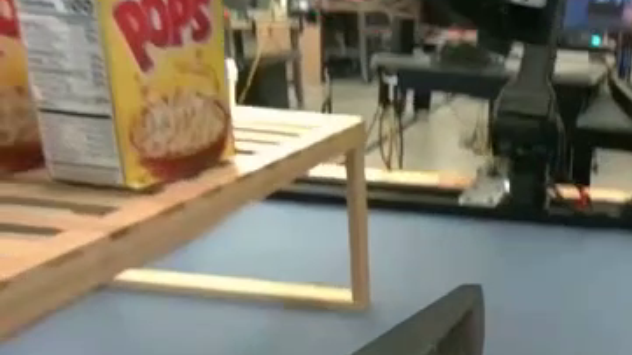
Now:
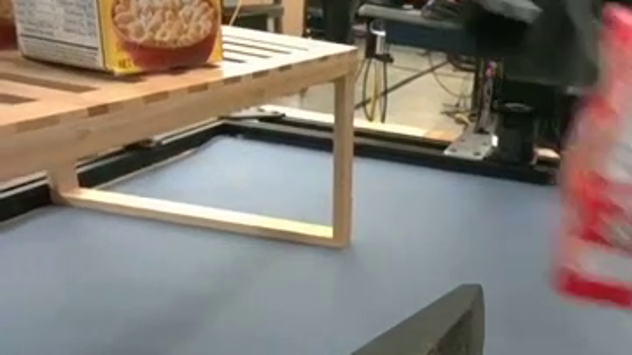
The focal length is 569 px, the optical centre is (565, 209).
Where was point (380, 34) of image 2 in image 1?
[392, 81]
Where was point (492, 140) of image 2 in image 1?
[505, 185]
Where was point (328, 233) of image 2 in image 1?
[348, 295]
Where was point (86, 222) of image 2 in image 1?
[121, 304]
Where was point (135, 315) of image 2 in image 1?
out of view
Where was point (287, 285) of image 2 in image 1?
out of view
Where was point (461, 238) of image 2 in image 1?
hidden
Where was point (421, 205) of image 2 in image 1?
[437, 258]
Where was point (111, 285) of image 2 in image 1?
out of view
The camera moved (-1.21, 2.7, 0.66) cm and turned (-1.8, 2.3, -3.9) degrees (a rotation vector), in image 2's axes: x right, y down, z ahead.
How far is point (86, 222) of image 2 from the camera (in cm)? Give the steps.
Match in image 1: (121, 304)
Lens distortion: too large to triangulate
Depth ≈ 45.8 cm
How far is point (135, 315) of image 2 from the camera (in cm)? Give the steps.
Match in image 1: out of view, so can't triangulate
Depth ≈ 36.0 cm
